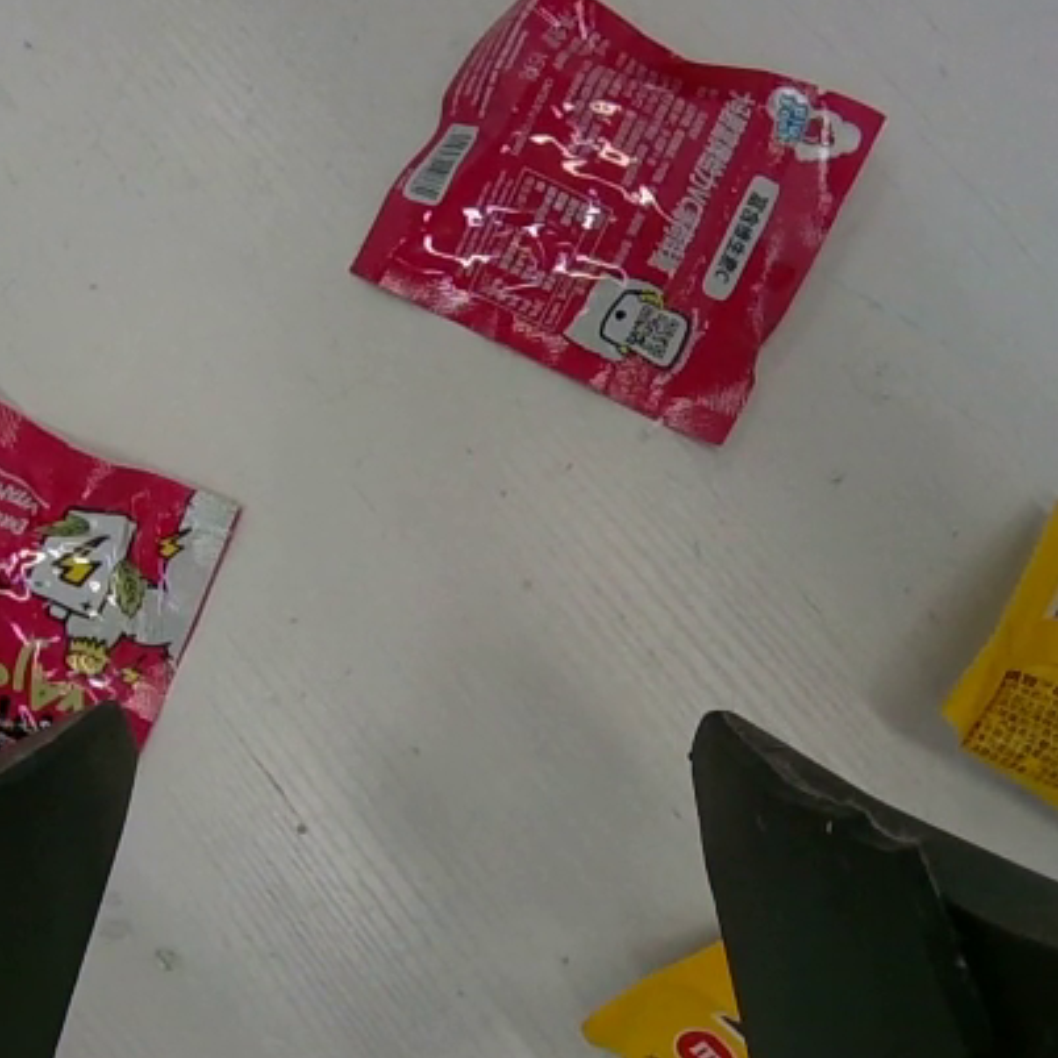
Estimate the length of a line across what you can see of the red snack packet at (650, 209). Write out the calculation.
Real size: about 10.1 cm
Endpoints: (443, 106), (799, 283)
Size in pixels = sqrt((799 - 443)^2 + (283 - 106)^2) = 398 px
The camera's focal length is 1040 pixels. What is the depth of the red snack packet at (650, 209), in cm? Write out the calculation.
Distance from the camera = focal length * real size / size in pixels = 1040 * 10.1 / 398 = 26.4 cm
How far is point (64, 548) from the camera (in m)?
0.26
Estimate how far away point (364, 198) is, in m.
0.27
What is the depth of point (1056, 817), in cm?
24.2
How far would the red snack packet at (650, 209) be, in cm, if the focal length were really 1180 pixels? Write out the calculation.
Distance from the camera = focal length * real size / size in pixels = 1180 * 10.1 / 398 = 29.9 cm
